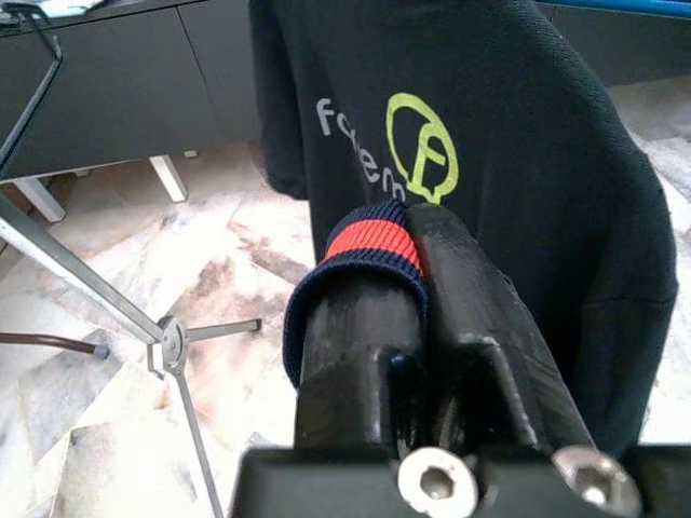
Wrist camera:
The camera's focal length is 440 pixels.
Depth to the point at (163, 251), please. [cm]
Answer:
Depth: 116.9 centimetres.
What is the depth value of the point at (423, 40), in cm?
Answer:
21.7 centimetres, roughly.
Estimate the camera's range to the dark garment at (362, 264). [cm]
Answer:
The camera is 6.3 centimetres from the dark garment at (362, 264).
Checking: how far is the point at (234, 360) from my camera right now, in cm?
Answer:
Looks like 91.5 centimetres.
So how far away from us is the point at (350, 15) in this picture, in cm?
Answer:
25.6 centimetres.
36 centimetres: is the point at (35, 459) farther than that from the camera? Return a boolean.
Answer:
True
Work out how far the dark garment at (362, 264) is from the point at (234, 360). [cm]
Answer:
I get 91.0 centimetres.
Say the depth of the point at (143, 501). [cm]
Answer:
That's 76.0 centimetres.
